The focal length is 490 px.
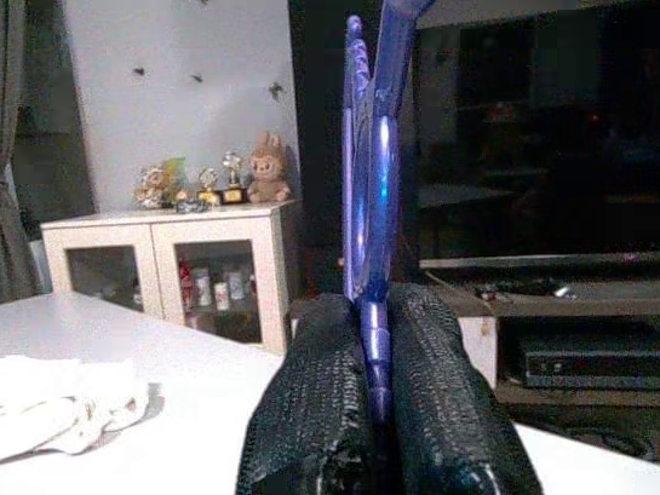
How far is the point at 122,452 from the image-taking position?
52.9cm

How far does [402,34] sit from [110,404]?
624 mm

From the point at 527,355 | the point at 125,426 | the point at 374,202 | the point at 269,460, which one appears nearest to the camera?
the point at 269,460

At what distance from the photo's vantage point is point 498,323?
4.144 feet

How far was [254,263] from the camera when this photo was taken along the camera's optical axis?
1.339 metres

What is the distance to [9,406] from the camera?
57.3 centimetres

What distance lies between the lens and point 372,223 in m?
0.082

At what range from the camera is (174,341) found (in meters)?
0.852

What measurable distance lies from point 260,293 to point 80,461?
0.844 metres

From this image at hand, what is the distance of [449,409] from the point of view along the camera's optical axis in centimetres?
6.1

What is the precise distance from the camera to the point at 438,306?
92 mm

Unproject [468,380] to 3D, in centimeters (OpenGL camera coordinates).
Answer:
(1.9, -1.8, -6.6)

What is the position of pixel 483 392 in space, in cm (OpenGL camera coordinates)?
(2.0, -1.9, -6.5)

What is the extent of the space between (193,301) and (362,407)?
143.9 cm

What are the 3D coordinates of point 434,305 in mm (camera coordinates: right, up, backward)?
(20, -11, -92)

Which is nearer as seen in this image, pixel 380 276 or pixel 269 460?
pixel 269 460

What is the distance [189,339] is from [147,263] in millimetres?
622

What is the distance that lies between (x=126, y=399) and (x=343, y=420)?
62.2 centimetres

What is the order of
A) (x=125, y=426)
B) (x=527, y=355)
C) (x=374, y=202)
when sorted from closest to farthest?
(x=374, y=202)
(x=125, y=426)
(x=527, y=355)

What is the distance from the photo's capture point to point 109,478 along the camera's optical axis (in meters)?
0.480

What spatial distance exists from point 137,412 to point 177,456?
0.376ft

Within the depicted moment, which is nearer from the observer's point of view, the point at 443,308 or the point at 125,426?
the point at 443,308

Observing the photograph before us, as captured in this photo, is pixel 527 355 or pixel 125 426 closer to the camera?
pixel 125 426
